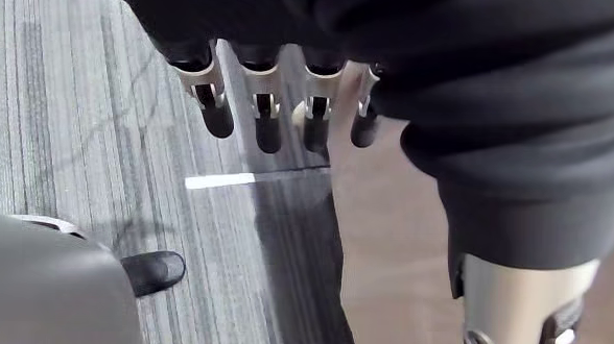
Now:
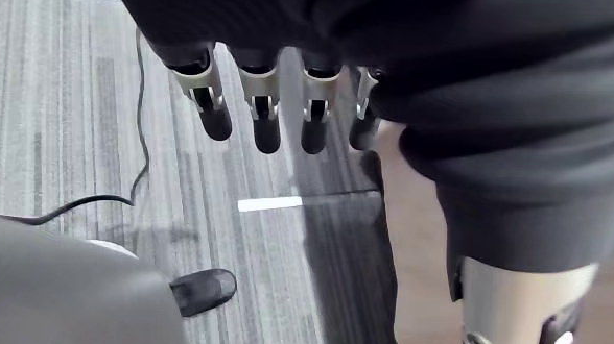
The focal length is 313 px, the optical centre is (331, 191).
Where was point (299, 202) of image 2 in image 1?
[250, 179]
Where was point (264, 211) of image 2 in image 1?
[214, 188]
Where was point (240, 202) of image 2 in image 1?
[188, 180]
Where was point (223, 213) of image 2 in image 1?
[169, 190]
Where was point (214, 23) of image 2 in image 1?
on the gripper
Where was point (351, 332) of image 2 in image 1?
[304, 305]
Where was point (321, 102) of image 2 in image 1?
on the gripper
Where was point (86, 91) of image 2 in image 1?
[9, 59]
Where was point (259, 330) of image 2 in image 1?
[210, 308]
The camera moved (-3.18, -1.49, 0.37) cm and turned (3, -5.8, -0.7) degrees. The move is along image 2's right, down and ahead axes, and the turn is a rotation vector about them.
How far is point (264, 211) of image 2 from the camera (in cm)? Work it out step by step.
Same point in image 1: (214, 188)
Lens distortion: small
With the camera's turn undone = (214, 188) rotated by (-3, 5.8, 0.7) degrees = (249, 203)
Disparity in x = 249 - 264 = -15 px
Pixels from centre = 249 - 331 = -82 px
Depth = (focal length × move right - pixels from centre × move ahead) / disparity = (313 × (-3.18) - (-82) × 0.37) / (-15) = (-995.34 - (-30.34)) / (-15) = -965 / (-15) = 64.3 cm
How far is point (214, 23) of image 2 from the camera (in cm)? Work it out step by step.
Same point in image 1: it moves with the camera, so can't triangulate
Estimated depth ≈ 7.8 cm
